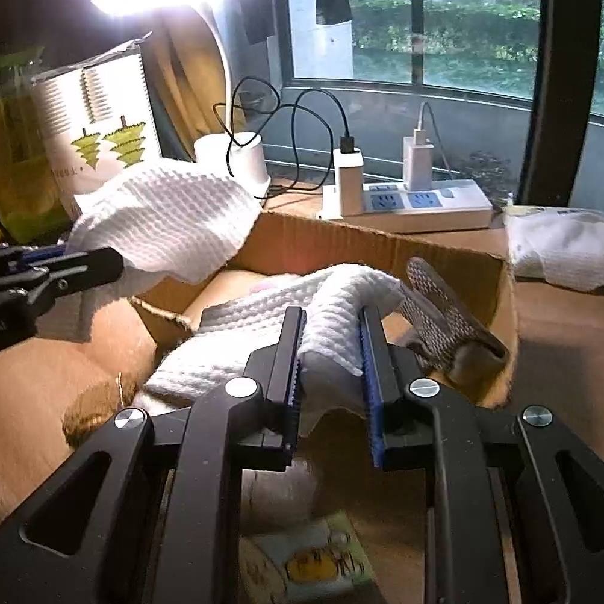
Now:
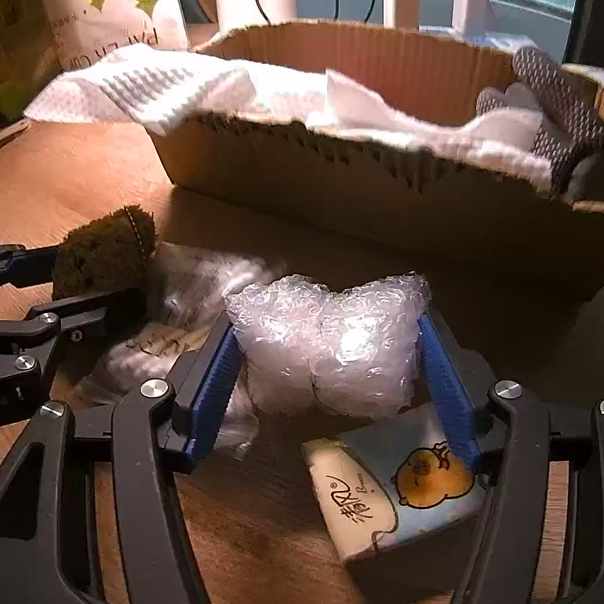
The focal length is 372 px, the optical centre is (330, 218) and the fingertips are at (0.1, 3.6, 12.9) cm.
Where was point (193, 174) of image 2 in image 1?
[169, 341]
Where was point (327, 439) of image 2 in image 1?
[248, 538]
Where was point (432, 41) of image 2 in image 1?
[358, 232]
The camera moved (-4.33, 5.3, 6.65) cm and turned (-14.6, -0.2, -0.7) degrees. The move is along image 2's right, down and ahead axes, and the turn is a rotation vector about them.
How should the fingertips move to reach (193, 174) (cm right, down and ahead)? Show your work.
In image 1: (169, 341)
Lens distortion: too large to triangulate
Estimated depth: about 20.5 cm
Right of the camera: about -8.0 cm
Down from the camera: about -2.6 cm
Offset = (right, down, depth) - fingertips = (-8.0, -2.6, 20.5) - (0.1, 3.6, 12.9) = (-8.1, -6.2, 7.6) cm
Is that point where the fingertips would close? no
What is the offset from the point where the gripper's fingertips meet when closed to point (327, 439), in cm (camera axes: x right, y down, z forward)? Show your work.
In image 1: (248, 538)
Lens distortion: too large to triangulate
Estimated depth: about 10.7 cm
Right of the camera: about -0.1 cm
Down from the camera: about 7.3 cm
Offset = (right, down, depth) - fingertips = (-0.1, 7.3, 10.7) - (0.1, 3.6, 12.9) = (-0.2, 3.7, -2.2) cm
Is that point where the fingertips would close? no
